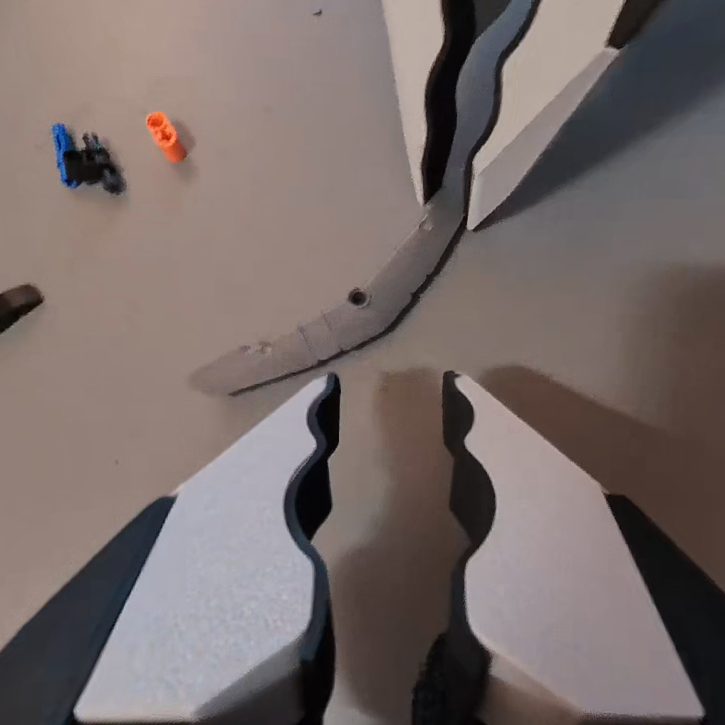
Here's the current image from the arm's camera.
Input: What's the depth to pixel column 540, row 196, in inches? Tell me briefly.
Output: Looking through the camera, pixel column 540, row 196 is about 7.8 in away.
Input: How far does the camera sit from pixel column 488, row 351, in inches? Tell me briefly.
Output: From the viewpoint of this photo, pixel column 488, row 351 is 7.1 in away.
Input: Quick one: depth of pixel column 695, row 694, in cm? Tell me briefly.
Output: Looking through the camera, pixel column 695, row 694 is about 5.8 cm away.
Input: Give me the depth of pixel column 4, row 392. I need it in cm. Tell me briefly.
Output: The z-distance from the camera to pixel column 4, row 392 is 19.5 cm.
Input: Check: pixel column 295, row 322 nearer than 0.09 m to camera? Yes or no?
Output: no
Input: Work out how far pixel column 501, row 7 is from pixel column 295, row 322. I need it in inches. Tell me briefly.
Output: The straight-line distance between pixel column 501, row 7 and pixel column 295, row 322 is 4.5 in.
